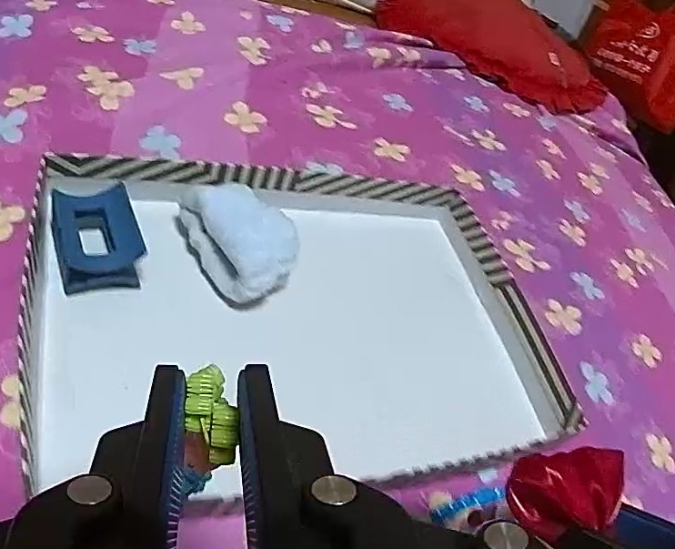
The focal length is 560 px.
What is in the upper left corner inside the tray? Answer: A dark blue item with a square opening.
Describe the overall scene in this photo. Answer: A black two-fingered gripper is in front of a shallow white tray with a striped rim, with a bright green item between its fingers. The tray holds a dark blue item with a square opening and a fluffy white piece of cloth. It rests on a purple-pink floral fabric, with red items around the edges of the view.
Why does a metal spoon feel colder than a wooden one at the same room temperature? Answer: Metal conducts heat away from your hand faster than wood does.
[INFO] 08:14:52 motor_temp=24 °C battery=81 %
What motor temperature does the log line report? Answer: The log line reports a motor temperature of 24 °C.
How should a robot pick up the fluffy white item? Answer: Pinch a fold of it gently.
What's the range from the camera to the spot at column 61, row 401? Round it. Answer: about 25 centimeters
